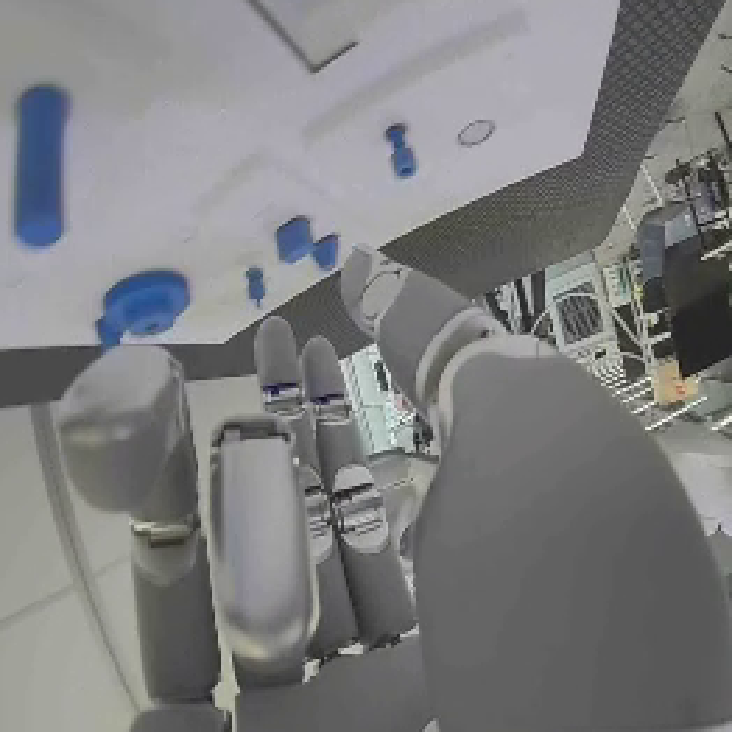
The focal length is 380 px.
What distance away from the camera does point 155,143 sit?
0.14m

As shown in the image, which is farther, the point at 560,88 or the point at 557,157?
the point at 557,157

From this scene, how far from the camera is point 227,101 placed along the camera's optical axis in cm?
13.6

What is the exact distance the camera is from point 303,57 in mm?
108

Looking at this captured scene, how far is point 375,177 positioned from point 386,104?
0.184ft

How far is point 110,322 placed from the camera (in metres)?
0.23

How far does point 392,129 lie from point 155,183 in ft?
0.38

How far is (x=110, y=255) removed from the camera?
19.0 cm

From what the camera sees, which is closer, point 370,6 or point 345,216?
point 370,6

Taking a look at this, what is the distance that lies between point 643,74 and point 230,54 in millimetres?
230

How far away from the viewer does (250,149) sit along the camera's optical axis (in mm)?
166

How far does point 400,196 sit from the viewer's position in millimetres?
254

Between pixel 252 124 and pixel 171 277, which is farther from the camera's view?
pixel 171 277

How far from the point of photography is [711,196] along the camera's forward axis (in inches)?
59.58

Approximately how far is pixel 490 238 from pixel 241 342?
31.2 cm

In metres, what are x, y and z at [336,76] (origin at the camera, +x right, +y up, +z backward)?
(-0.015, 0.096, -0.142)

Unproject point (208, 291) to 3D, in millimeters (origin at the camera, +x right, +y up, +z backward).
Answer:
(-126, 48, -289)

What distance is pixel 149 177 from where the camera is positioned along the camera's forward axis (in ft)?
0.51

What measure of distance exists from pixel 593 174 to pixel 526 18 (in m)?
0.22

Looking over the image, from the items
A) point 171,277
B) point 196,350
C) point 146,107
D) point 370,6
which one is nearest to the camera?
point 370,6

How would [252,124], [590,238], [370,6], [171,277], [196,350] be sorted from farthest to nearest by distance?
[590,238] > [196,350] > [171,277] > [252,124] > [370,6]

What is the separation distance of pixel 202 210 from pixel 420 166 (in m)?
0.13

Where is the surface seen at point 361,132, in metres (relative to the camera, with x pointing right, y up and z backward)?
(-0.004, 0.094, -0.178)
